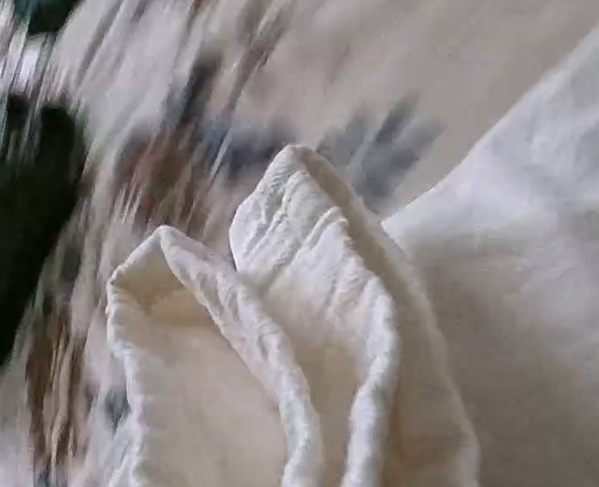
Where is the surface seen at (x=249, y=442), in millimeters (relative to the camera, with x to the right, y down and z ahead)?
(-10, 40, 102)

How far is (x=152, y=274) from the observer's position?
14.1cm

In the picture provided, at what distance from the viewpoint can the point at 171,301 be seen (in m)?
0.138

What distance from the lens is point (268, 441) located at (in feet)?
0.336

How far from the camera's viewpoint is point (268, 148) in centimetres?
33.8

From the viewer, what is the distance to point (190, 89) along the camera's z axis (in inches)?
16.89

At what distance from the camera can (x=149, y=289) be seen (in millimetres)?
141

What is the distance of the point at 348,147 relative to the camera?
0.285 meters

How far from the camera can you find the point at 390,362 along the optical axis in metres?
0.092

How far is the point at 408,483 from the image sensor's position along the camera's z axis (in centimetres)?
8.3
